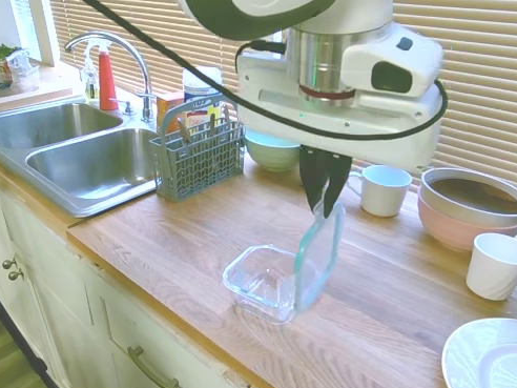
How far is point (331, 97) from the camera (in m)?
0.364
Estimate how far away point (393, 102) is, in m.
0.341
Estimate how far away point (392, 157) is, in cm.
38.0
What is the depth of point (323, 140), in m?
0.410
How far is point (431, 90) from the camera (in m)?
0.335
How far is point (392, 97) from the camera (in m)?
0.338
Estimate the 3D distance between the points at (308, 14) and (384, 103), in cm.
11.0
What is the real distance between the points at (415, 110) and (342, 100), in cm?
6.5
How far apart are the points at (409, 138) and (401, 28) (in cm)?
9.1
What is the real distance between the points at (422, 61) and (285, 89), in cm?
12.7
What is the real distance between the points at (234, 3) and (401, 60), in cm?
13.8
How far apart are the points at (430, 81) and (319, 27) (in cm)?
9.2
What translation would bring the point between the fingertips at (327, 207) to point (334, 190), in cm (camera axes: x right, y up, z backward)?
0.0, 1.9, 3.6
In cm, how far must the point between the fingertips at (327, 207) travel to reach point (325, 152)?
8.4
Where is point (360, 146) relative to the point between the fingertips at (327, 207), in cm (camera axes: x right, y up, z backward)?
1.0, 5.9, 9.5
